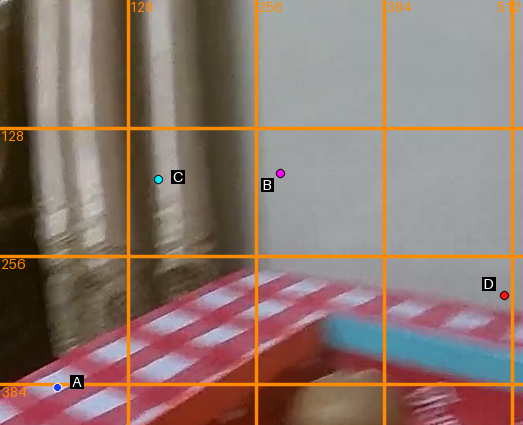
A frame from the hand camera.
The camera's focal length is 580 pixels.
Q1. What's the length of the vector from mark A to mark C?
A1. Around 11.7 inches.

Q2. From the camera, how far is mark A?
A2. The camera is 15.8 inches from mark A.

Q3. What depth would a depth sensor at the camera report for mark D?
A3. It's about 20.8 inches away.

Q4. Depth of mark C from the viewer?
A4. I'd say 25.6 inches.

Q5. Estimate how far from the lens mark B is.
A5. 26.1 inches.

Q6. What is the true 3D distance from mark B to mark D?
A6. Straight line: 10.9 inches.

